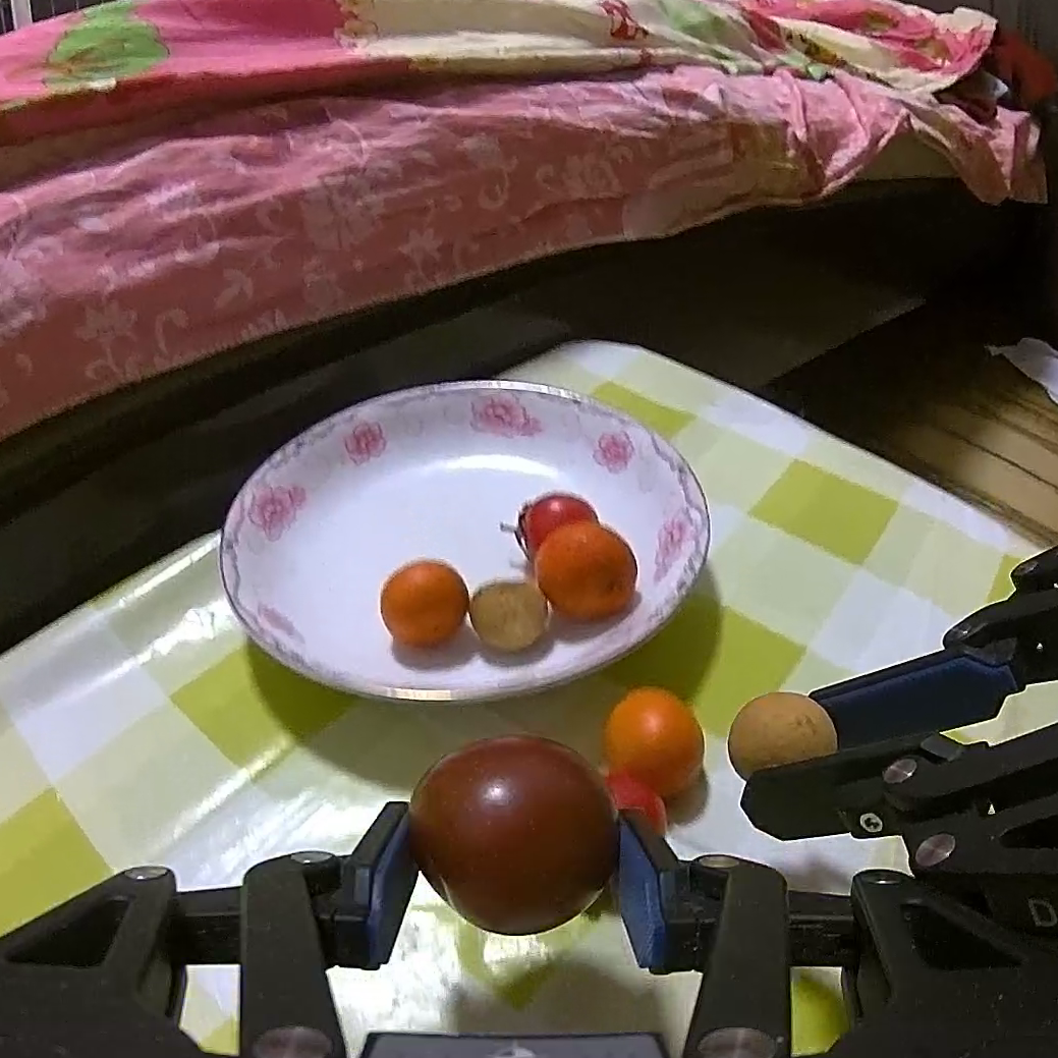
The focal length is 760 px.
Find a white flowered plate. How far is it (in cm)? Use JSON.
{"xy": [413, 474], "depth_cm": 32.8}
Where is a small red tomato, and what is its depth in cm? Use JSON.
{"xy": [555, 510], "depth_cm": 27.2}
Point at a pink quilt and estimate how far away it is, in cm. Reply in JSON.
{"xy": [102, 199], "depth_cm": 24.0}
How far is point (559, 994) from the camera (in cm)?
18.3
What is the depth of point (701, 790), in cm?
22.6
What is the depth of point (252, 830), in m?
0.22
